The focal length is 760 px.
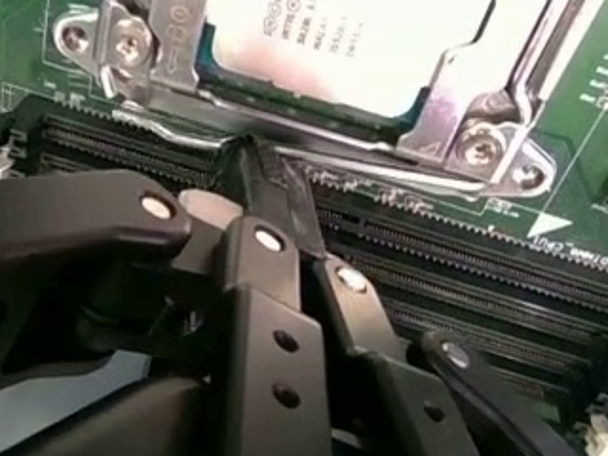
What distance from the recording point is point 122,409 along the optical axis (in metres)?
0.081

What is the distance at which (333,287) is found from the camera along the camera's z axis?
0.123 m

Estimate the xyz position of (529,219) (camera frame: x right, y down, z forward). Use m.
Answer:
(0.046, -0.002, 0.163)

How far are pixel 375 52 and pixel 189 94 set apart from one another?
0.122 ft

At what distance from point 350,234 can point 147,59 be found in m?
0.058

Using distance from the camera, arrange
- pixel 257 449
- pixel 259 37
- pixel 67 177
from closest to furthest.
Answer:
pixel 257 449 → pixel 67 177 → pixel 259 37

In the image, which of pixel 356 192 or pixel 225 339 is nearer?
pixel 225 339

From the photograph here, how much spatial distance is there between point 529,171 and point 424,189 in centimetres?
2.0

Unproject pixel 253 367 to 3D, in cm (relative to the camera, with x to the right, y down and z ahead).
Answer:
(-0.6, 1.6, 8.6)

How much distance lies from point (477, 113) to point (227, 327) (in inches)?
2.86

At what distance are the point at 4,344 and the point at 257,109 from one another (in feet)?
0.234

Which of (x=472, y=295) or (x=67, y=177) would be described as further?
(x=472, y=295)

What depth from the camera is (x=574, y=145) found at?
152 millimetres

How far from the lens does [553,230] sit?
16.3 cm

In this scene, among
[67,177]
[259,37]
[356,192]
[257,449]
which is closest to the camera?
[257,449]

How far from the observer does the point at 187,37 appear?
0.458 feet

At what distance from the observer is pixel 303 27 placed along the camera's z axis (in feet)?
0.443

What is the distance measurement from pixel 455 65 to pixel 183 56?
50mm

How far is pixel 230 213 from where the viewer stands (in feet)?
0.430

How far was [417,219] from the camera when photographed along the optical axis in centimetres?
16.4

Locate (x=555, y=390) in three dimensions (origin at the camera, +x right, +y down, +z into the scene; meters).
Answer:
(0.058, 0.038, 0.184)

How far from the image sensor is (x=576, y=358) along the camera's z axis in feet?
0.580

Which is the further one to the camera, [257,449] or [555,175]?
[555,175]
